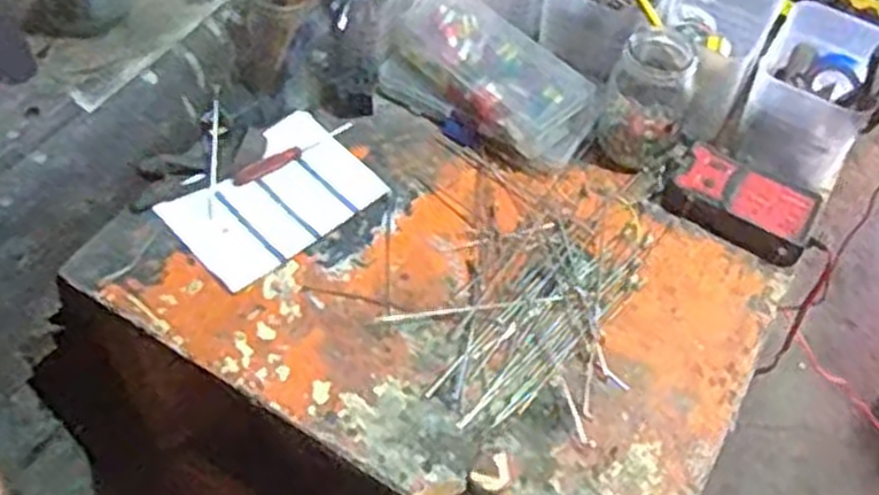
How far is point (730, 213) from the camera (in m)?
0.665
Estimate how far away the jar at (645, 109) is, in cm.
68.5
